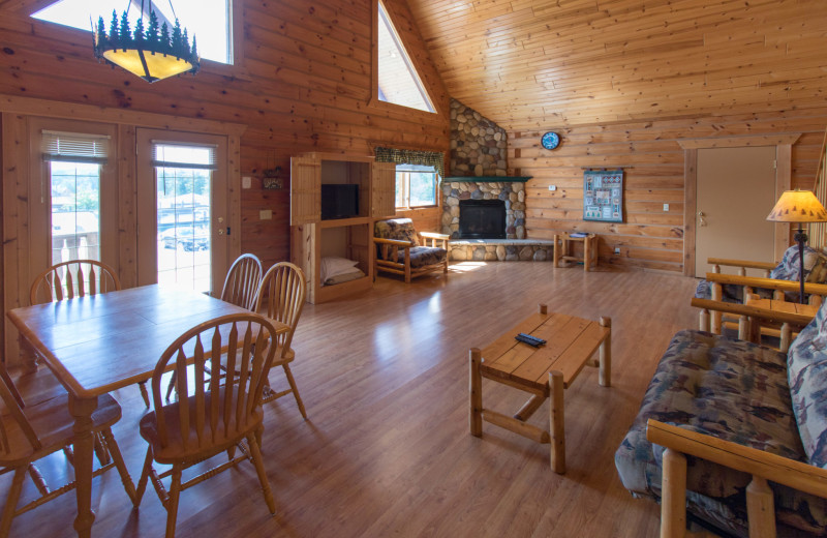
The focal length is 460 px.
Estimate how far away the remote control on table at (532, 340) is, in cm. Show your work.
Edges: (516, 335), (544, 345)
Physical span ~ 18.3 cm
Span in pixels = sqrt((544 - 516)**2 + (345 - 335)**2) = 30 px
Distance = focal length * physical span / span in pixels = 460 * 18.3 / 30 = 280.6 cm
